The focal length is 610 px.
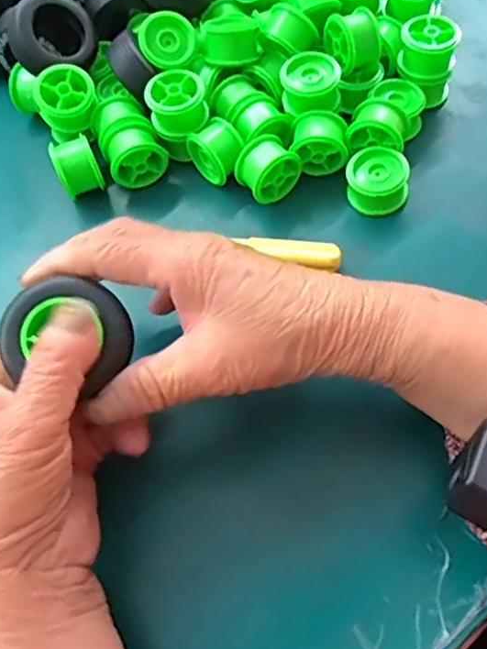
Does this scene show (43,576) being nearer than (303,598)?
Yes

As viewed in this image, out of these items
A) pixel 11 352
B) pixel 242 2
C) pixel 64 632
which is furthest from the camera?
pixel 242 2

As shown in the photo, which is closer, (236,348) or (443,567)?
(236,348)

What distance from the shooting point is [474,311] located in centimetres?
24.1

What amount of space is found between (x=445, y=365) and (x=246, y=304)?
0.262 feet

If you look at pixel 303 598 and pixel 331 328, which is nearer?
pixel 331 328

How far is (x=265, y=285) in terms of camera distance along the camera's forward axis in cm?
23.4

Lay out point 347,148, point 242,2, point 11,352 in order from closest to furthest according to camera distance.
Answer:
point 11,352
point 347,148
point 242,2

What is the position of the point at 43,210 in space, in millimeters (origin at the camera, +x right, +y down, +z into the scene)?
(-118, -68, 371)

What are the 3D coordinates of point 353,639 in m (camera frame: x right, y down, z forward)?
(0.045, 0.127, 0.247)

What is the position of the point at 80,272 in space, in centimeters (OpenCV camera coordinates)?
(-6.4, -2.0, 24.4)

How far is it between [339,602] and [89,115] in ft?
0.969

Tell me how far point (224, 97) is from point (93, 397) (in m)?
0.207

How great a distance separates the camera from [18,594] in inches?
8.36

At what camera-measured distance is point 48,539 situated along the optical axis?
0.743 ft

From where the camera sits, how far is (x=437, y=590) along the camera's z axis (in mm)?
251

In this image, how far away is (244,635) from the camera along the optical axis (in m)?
0.259

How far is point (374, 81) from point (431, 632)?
296 mm

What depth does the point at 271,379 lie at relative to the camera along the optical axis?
23.2 cm

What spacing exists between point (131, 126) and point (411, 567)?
27.5 cm

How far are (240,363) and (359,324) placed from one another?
0.048 metres

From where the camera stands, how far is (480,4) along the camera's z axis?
41.4 cm

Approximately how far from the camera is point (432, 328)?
232mm
